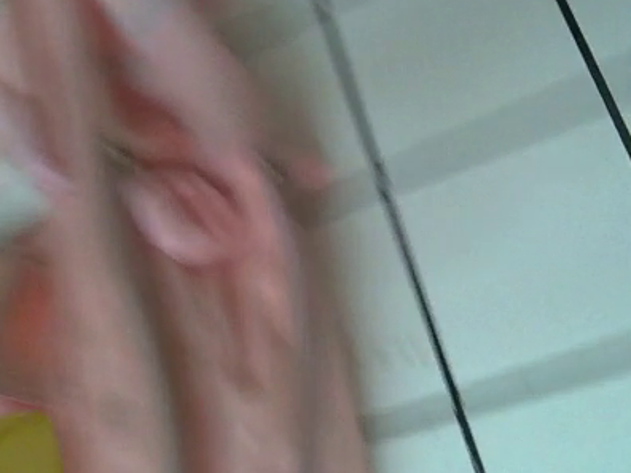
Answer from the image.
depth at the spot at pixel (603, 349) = 23.7 cm
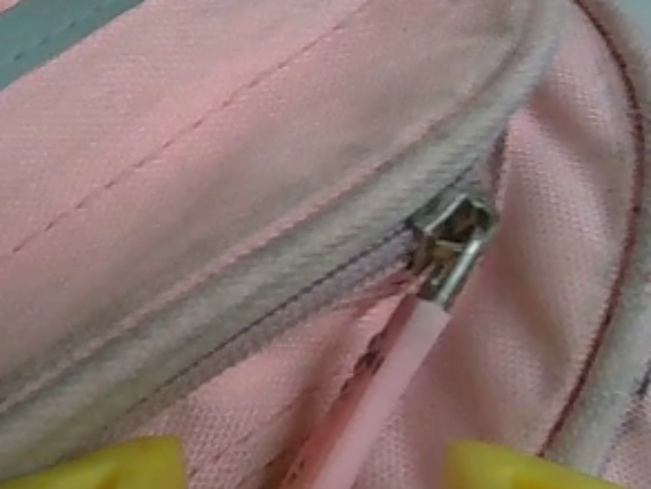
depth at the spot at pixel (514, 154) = 11.5 cm
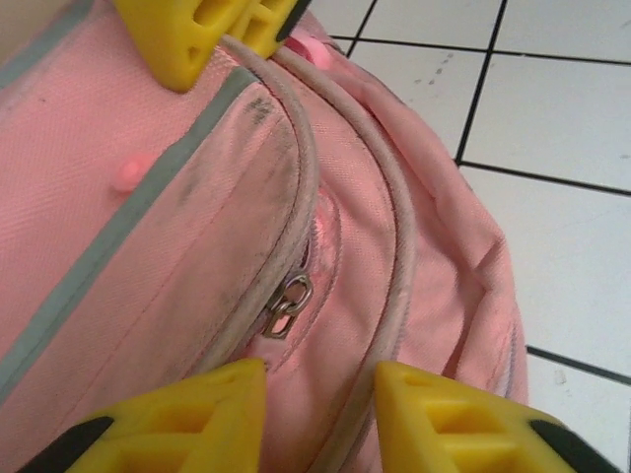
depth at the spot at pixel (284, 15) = 13.1 cm
